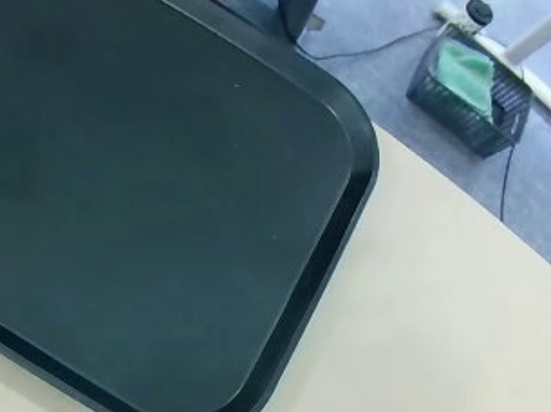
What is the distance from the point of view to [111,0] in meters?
0.414

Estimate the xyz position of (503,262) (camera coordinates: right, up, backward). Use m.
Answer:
(0.171, -0.038, -0.469)

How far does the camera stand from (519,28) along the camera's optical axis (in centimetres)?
192.6

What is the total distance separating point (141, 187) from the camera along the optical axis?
0.378 metres

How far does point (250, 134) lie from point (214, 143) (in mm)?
26

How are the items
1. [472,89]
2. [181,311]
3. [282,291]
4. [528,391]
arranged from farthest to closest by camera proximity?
[472,89], [528,391], [282,291], [181,311]

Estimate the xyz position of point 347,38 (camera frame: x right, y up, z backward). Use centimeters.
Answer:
(19.2, 42.9, -164.2)

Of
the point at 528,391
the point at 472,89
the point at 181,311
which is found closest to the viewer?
the point at 181,311

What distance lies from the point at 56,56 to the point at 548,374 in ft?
1.347

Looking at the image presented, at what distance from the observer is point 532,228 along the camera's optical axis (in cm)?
168.0

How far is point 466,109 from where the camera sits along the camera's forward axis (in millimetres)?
1589

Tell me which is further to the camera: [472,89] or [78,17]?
[472,89]

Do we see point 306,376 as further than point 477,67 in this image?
No

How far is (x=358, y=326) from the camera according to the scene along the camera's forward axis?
1.331 ft

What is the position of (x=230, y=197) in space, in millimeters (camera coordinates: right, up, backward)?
(-27, 5, -397)

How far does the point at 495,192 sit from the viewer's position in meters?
1.666

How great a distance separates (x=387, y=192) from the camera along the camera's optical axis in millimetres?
446

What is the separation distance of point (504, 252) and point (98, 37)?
12.76 inches

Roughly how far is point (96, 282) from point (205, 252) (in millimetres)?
66

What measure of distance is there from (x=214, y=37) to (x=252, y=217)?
0.423ft

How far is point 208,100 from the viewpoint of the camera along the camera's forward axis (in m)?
0.414

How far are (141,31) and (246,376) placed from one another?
229 millimetres

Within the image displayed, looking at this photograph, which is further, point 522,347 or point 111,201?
point 522,347
